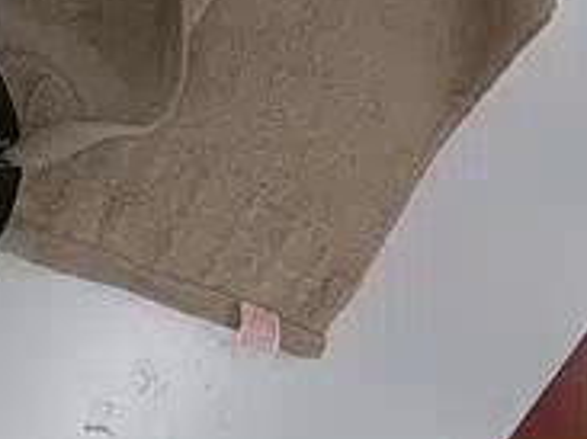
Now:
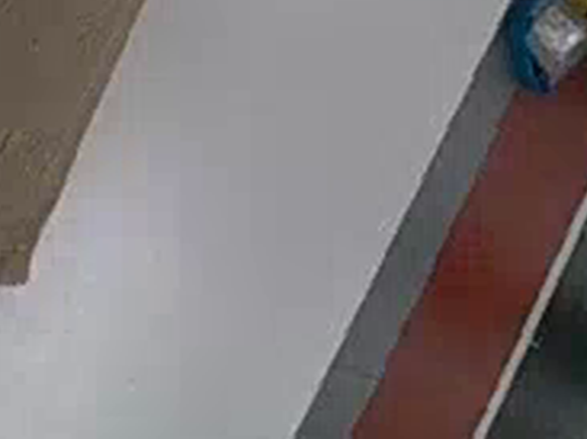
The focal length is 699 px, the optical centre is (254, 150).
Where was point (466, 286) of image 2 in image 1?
[544, 436]
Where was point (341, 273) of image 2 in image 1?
[490, 422]
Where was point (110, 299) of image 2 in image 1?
[310, 409]
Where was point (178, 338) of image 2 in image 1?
out of view
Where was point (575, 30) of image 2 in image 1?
out of view
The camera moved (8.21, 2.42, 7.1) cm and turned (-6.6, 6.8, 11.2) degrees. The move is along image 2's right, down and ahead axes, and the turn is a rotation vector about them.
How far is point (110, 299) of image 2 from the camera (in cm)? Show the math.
Match in image 1: (310, 409)
Lens distortion: small
With the camera's turn undone = (310, 409) rotated by (6.6, -6.8, -11.2) degrees = (266, 313)
Disparity in x = 266 − 110 = 156 px
Pixels from centre = 266 − 254 = 12 px
Depth = (focal length × move right − pixels from centre × move ahead) / disparity = (699 × 8.21 − 12 × 7.1) / 156 = (5738.79 − 85.2) / 156 = 5653.59 / 156 = 36.2 cm
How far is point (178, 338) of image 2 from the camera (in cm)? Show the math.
Match in image 1: out of view, so can't triangulate
Estimated depth ≈ 39.7 cm
